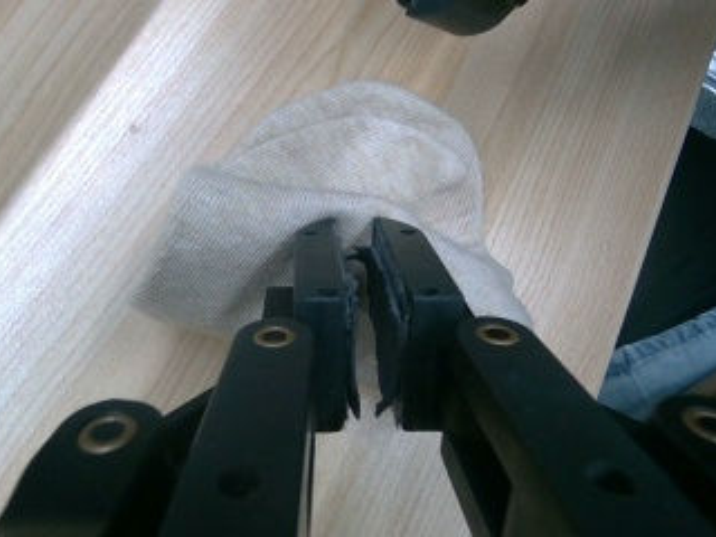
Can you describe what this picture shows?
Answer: A black two-fingered gripper is positioned over a crumpled, pale piece of fabric on a light wood-grain surface, with some blue denim visible at the right edge.
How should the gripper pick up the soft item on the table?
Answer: Pinch a fold of the fabric firmly between the fingers and lift it slowly.
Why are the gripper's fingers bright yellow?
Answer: They aren't yellow; the gripper's fingers are black.
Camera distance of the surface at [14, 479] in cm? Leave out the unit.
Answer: 11
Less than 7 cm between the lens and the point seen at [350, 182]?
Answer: No.
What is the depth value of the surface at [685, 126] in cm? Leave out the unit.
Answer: 18
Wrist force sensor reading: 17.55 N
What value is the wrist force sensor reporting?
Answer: 17.55 N
